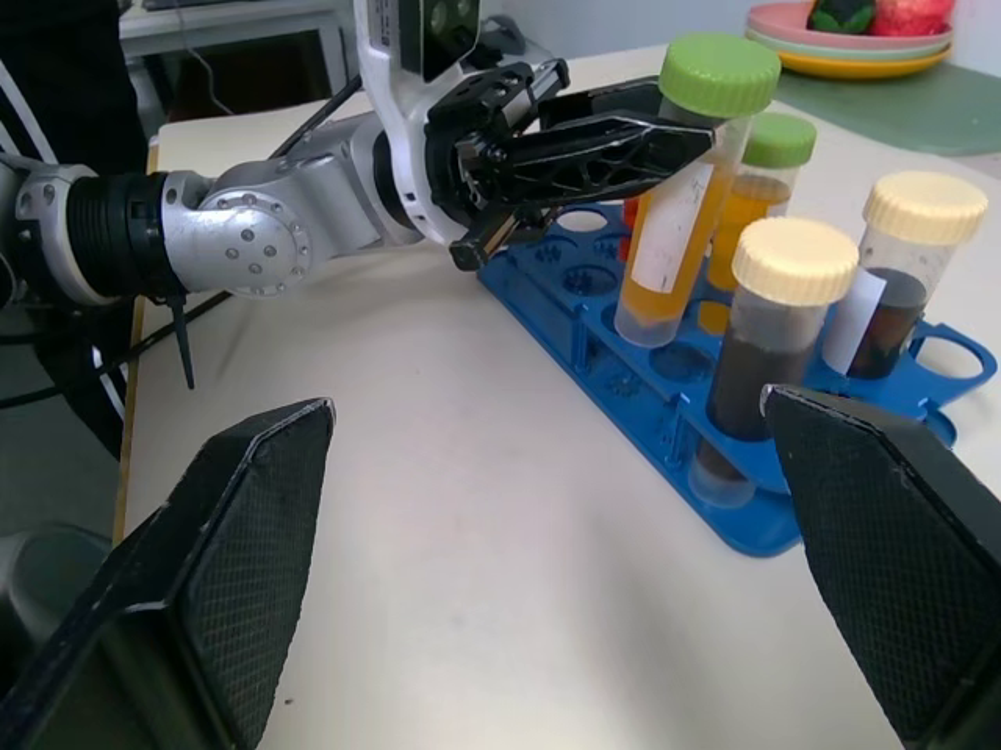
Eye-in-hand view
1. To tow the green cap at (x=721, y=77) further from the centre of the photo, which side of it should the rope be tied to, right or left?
Right.
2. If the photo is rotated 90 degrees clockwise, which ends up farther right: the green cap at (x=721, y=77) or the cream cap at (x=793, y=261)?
The green cap.
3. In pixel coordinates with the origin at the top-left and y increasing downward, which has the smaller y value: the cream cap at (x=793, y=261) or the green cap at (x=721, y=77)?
The green cap.
